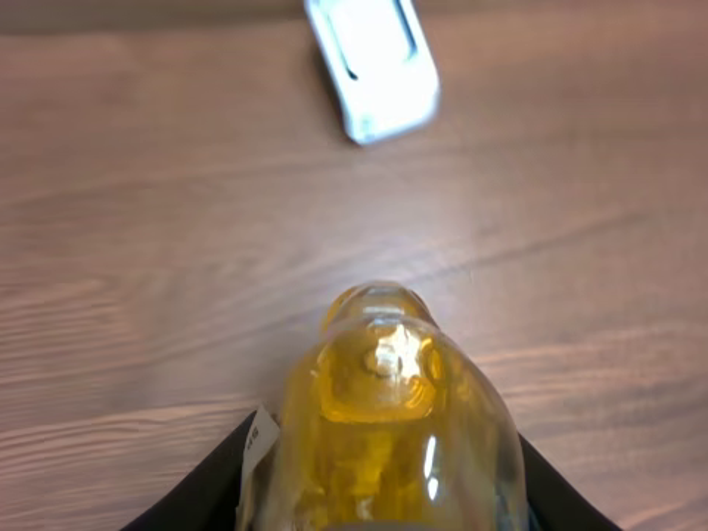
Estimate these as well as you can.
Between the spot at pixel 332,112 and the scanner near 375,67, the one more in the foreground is the scanner near 375,67.
